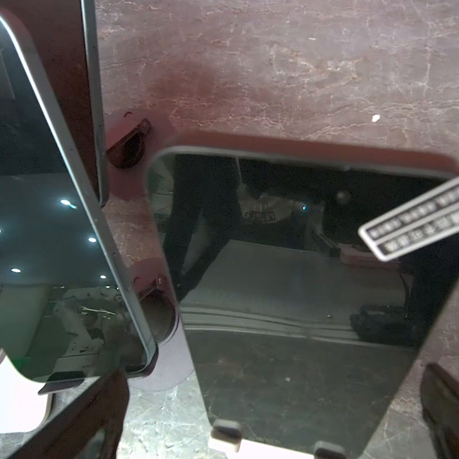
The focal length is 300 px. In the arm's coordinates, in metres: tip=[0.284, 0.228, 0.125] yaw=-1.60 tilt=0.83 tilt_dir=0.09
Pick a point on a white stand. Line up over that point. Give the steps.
White stand: at (0, 404)
Where the gripper would land: (270, 379)
Offset right in the image: about -0.196 m
Offset up in the image: about -0.027 m
Image right, in the arm's axes = (cos(yaw), sin(yaw)) = (cos(-1.60), sin(-1.60)) = (-0.029, -1.000)
Image up, in the arm's axes = (-sin(yaw), cos(yaw)) = (1.000, -0.029)
Move = offset right * image right + offset up * image up = -0.196 * (-0.029, -1.000) + (-0.027) * (1.000, -0.029) = (-0.021, 0.197) m
New position = tip + move = (0.284, 0.228) + (-0.021, 0.197) = (0.263, 0.425) m
Length of the move = sqrt((-0.021)^2 + 0.197^2) = 0.198 m
Lined up before the move (within 0.02 m)? 0.198 >= 0.02, so no
